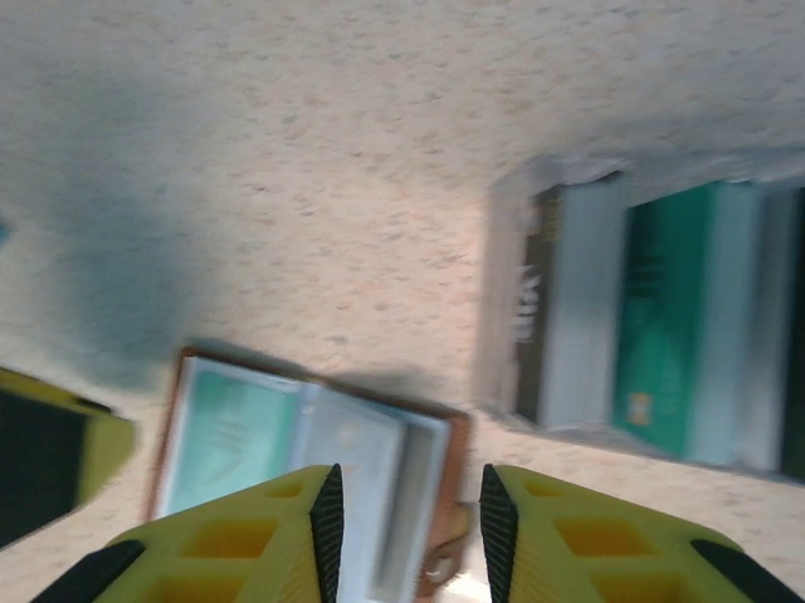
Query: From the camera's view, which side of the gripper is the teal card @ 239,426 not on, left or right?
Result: right
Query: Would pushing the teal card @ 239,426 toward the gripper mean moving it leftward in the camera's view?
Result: no
